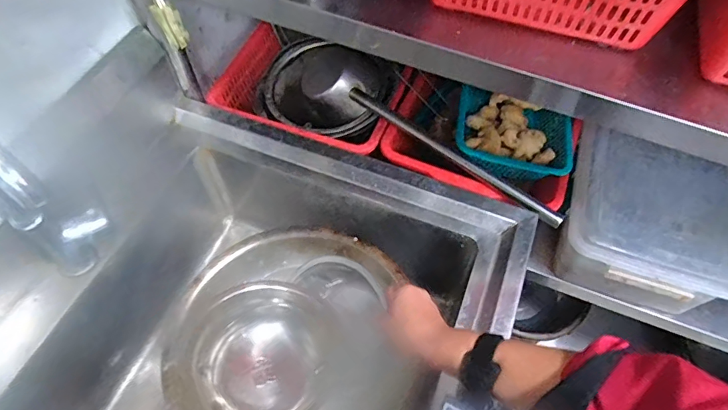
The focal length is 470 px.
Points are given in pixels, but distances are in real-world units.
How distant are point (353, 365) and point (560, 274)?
46.0cm

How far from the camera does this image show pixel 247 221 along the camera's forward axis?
100.9cm

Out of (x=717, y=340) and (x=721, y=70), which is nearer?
(x=721, y=70)

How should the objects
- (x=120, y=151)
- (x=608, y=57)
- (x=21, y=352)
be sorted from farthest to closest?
1. (x=120, y=151)
2. (x=21, y=352)
3. (x=608, y=57)

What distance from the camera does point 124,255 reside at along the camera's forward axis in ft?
3.06

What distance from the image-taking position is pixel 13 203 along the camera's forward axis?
23.43 inches

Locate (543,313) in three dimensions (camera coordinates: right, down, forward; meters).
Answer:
(0.455, 0.277, 1.152)

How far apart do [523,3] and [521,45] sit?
0.06 meters

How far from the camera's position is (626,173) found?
2.686ft

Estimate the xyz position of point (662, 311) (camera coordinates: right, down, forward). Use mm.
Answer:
(567, 202, 848)

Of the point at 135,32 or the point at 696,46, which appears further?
the point at 135,32

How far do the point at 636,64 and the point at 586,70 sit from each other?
5.8 cm

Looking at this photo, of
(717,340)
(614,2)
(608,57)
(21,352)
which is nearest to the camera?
(614,2)

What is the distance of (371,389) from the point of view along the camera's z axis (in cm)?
68.3

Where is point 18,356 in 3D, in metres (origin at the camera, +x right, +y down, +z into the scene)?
(-0.470, 0.208, 0.665)

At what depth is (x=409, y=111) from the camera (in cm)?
95.6

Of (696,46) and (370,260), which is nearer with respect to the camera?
(696,46)

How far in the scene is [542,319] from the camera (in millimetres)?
1151

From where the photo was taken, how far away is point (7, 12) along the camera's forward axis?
23.58 inches

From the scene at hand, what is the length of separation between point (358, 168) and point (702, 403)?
598 millimetres

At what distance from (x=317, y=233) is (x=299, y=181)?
0.316ft

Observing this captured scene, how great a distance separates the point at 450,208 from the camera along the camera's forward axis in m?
0.77

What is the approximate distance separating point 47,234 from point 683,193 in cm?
99.6
